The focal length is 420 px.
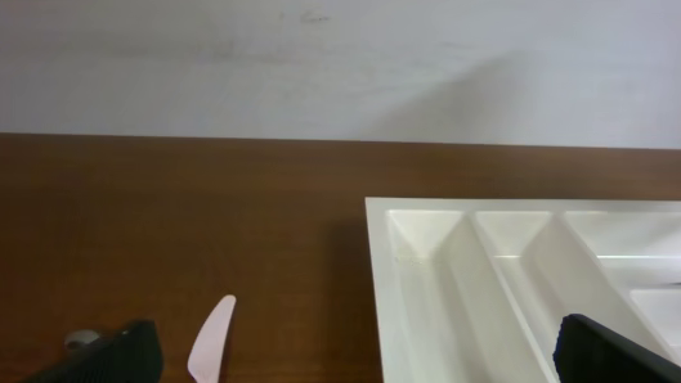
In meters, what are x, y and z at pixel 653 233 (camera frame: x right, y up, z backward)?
(0.297, -0.040, -0.378)

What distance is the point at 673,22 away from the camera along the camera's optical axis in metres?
0.54

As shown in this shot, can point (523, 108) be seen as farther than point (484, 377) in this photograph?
Yes

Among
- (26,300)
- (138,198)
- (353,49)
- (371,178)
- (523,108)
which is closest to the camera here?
(26,300)

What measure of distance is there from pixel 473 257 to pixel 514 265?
0.209 feet

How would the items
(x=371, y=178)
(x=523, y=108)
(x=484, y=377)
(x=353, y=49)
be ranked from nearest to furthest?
(x=484, y=377) → (x=371, y=178) → (x=353, y=49) → (x=523, y=108)

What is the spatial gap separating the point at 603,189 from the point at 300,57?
0.42 m

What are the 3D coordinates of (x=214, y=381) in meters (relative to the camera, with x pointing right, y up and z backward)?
(-0.079, -0.120, -0.267)

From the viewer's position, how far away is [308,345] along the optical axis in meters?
0.30

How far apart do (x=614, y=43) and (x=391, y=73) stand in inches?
12.18

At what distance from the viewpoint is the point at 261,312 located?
1.062ft

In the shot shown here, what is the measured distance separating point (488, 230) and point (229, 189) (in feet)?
0.94

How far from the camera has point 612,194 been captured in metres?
0.49

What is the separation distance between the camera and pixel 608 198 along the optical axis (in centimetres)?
48.3

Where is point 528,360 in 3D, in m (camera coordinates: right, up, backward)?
(0.115, -0.103, -0.248)

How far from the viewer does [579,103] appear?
0.59 meters

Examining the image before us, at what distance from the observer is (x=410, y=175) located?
0.52m

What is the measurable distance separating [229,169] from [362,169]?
0.17 metres

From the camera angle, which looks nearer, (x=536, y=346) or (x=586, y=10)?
(x=536, y=346)

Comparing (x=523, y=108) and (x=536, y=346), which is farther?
(x=523, y=108)

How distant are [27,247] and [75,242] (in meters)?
0.04

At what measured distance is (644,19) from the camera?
0.54m

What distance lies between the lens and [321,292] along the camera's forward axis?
344 mm
